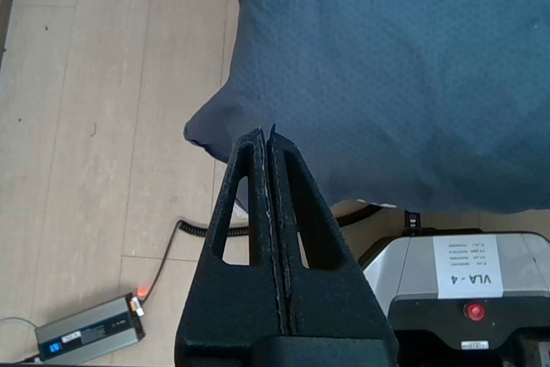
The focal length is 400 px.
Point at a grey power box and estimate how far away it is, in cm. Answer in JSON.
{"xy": [101, 329], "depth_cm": 87.6}
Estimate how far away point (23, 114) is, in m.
0.979
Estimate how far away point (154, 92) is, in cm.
100.2
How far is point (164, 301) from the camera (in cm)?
91.4
